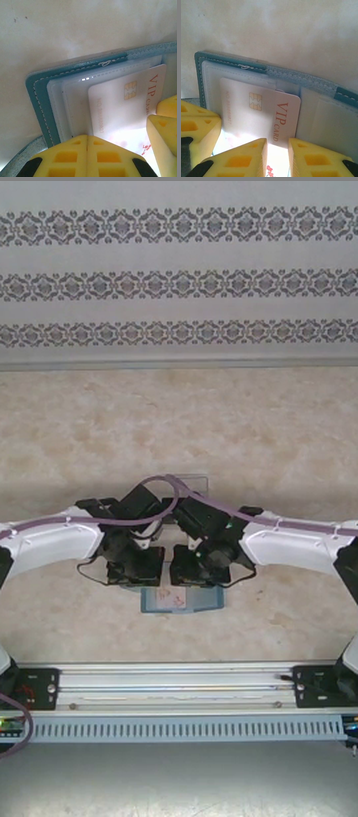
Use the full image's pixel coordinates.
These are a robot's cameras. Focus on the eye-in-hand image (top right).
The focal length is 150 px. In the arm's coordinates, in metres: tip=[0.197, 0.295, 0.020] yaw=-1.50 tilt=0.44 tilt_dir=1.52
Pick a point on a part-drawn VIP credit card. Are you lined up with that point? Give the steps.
Part-drawn VIP credit card: at (244, 118)
Where the gripper would land: (279, 143)
Offset right in the picture ≈ -0.026 m
Offset up in the picture ≈ 0.013 m
Picture right, in the arm's axes = (cos(yaw), sin(yaw)) = (cos(-1.50), sin(-1.50)) = (0.071, -0.997)
Picture up, in the arm's axes = (-sin(yaw), cos(yaw)) = (0.997, 0.071)
Move = offset right × picture right + offset up × picture up = -0.026 × (0.071, -0.997) + 0.013 × (0.997, 0.071) = (0.011, 0.027) m
Goal = tip + move = (0.197, 0.295) + (0.011, 0.027) = (0.208, 0.322) m
Distance to move = √(0.011² + 0.027²) = 0.029 m
Lined up (within 0.02 m)? 0.029 ≥ 0.02, so no
